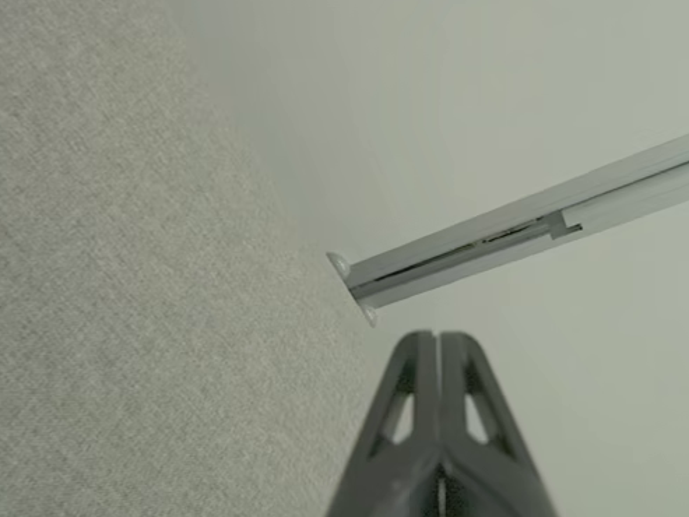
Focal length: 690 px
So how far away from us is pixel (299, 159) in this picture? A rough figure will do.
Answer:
74 centimetres
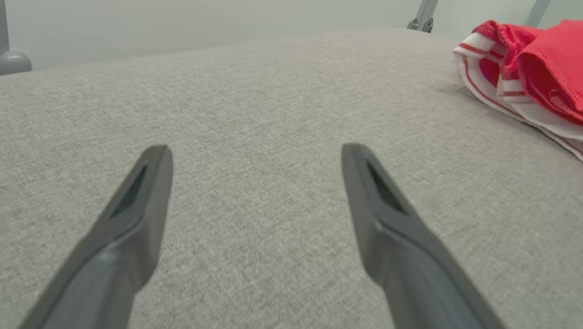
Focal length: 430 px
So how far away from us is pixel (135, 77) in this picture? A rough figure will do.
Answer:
27 centimetres
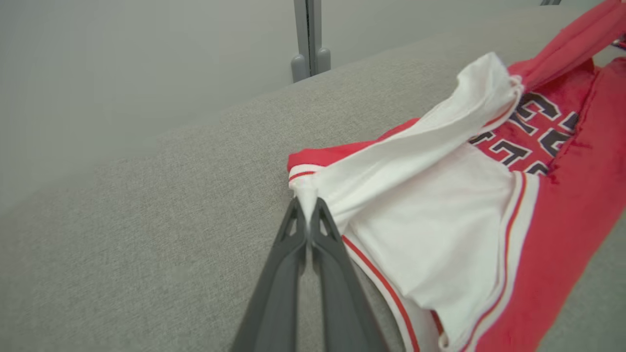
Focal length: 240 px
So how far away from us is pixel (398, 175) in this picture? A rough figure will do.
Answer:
17 centimetres
